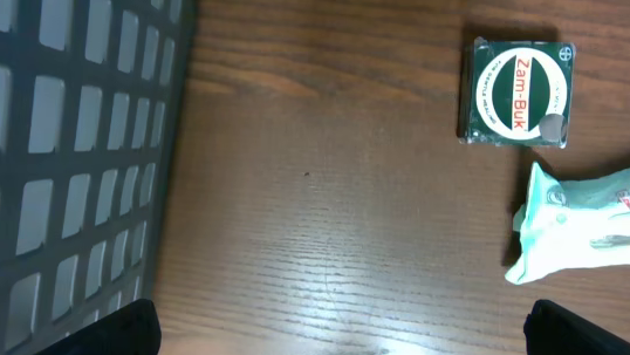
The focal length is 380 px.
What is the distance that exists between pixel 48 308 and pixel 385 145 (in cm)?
20.4

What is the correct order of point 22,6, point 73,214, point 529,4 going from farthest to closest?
point 529,4, point 73,214, point 22,6

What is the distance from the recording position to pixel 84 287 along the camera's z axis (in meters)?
0.190

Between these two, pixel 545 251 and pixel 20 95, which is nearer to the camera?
pixel 20 95

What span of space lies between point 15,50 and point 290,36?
169mm

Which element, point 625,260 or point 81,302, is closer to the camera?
point 81,302

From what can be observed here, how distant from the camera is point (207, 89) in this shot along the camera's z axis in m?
0.277

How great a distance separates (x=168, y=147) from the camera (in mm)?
275

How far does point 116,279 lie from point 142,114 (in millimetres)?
97

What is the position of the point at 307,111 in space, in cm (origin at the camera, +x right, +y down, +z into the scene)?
(-0.5, -4.6, 26.8)

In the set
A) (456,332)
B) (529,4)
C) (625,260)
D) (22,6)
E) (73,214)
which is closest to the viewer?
(22,6)

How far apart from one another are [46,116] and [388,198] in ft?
0.642

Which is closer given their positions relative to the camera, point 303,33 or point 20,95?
point 20,95

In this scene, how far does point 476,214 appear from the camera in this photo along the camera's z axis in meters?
0.258

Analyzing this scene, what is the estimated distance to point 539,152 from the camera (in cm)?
25.0

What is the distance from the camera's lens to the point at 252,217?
0.915 feet

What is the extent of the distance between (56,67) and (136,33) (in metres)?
0.062

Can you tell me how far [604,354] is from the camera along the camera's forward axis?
6.2cm

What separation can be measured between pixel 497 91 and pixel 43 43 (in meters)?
0.225

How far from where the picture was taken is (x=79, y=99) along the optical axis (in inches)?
6.51

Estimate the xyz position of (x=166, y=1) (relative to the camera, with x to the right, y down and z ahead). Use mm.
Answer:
(-86, -102, 230)

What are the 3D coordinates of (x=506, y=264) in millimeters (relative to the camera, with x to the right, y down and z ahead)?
(136, 61, 258)

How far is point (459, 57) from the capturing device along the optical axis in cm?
25.3
